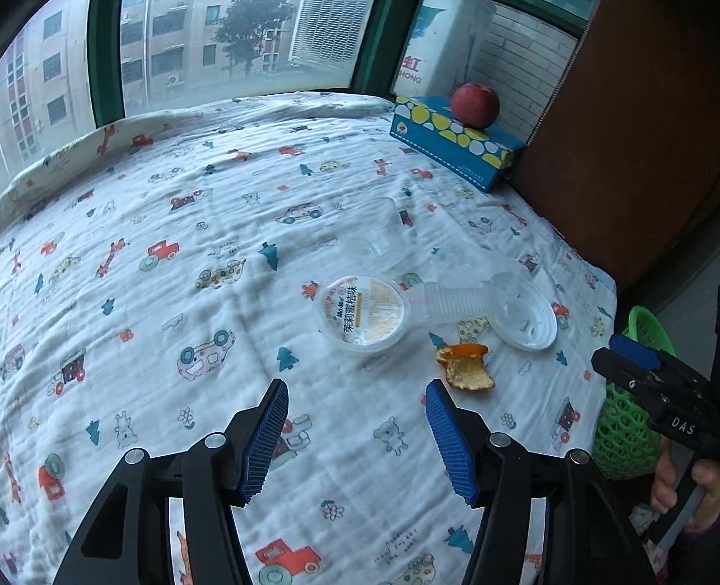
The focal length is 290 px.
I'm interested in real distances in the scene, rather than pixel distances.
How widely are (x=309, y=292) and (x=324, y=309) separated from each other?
0.045m

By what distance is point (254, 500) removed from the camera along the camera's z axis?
13.9 cm

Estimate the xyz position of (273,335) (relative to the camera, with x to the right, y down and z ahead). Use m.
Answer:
(-0.067, 0.032, 0.214)

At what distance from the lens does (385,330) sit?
0.662ft

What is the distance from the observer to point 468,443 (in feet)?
0.237

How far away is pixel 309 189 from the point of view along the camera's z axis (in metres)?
0.337

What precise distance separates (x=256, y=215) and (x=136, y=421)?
0.231m

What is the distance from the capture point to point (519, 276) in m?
0.299

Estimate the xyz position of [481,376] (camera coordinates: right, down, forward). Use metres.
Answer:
(0.099, 0.067, 0.215)

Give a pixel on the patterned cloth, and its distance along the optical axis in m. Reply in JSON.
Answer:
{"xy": [167, 255], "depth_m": 0.235}

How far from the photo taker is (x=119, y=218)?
250 mm

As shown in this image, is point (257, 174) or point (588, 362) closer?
point (588, 362)

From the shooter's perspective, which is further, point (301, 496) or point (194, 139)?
point (194, 139)

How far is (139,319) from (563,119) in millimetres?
616

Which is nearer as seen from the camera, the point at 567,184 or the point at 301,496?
the point at 301,496

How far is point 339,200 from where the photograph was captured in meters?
0.334

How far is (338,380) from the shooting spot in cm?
20.5

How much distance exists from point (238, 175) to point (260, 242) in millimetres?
136
